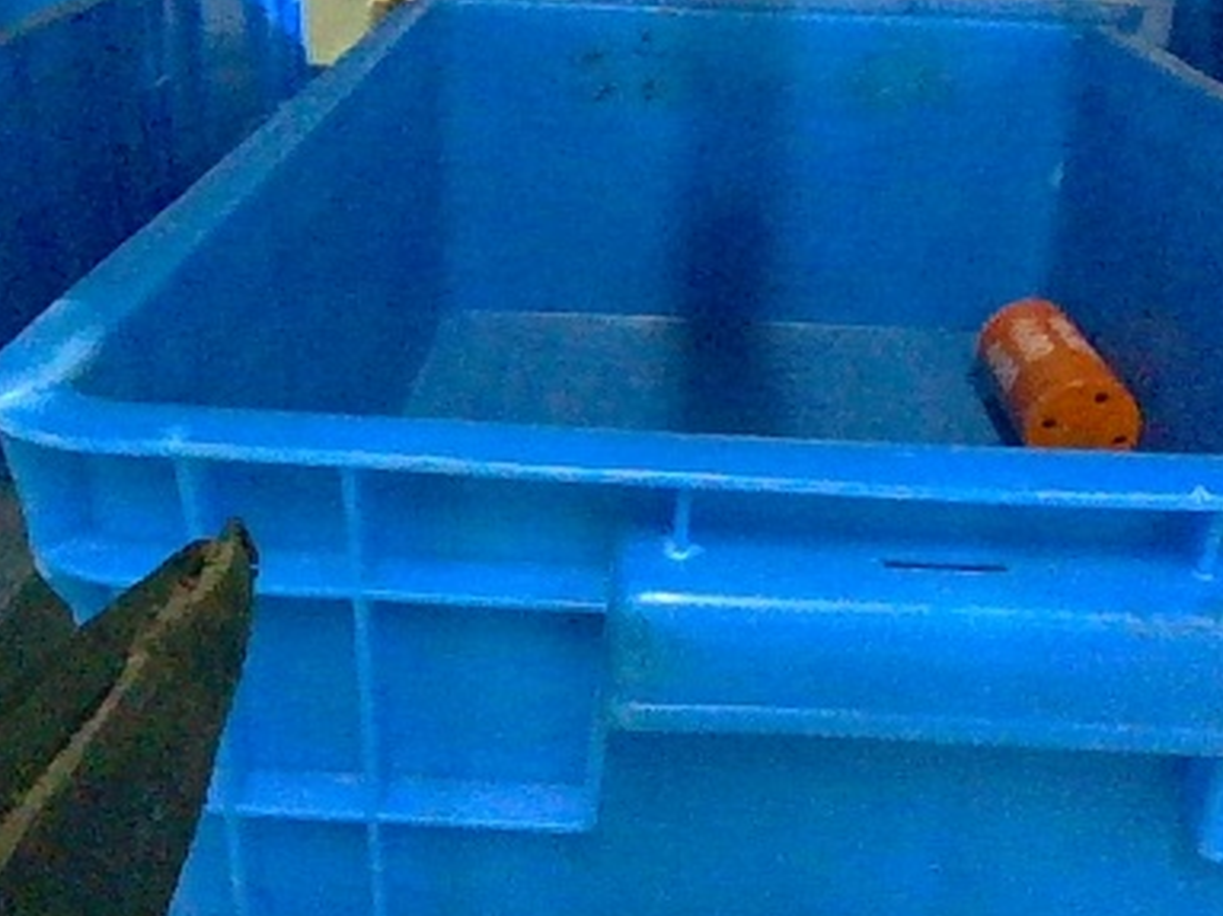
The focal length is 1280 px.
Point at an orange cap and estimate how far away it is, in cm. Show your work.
Location: (1058, 375)
Endpoints: (1005, 420), (1103, 355)
Size in pixels = sqrt((1103 - 1005)**2 + (420 - 355)**2) = 118 px
Physical size ~ 4.6 cm
Depth = focal length * physical size / size in pixels = 1280 * 4.6 / 118 = 49.9 cm
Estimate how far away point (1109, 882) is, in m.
0.23
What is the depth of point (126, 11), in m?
0.61
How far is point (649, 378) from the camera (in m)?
0.59
